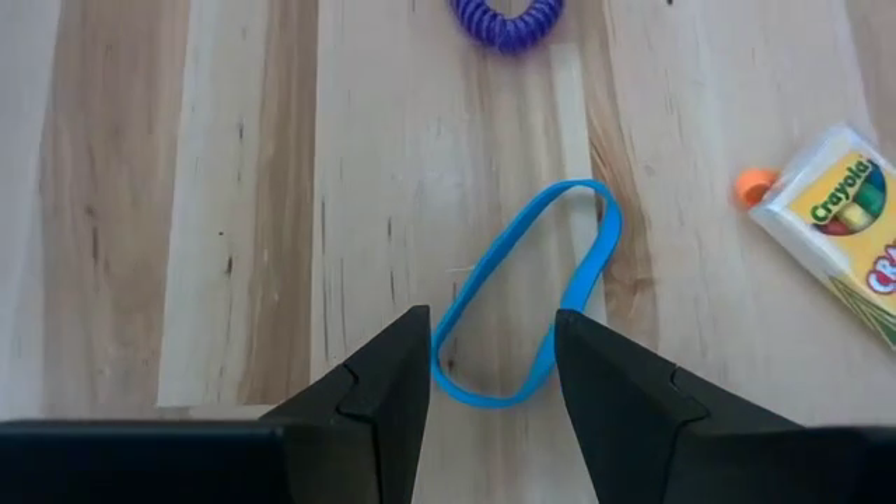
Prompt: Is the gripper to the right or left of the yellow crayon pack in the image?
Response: left

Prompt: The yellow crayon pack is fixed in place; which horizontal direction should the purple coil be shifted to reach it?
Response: right

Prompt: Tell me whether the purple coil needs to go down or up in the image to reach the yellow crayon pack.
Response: down

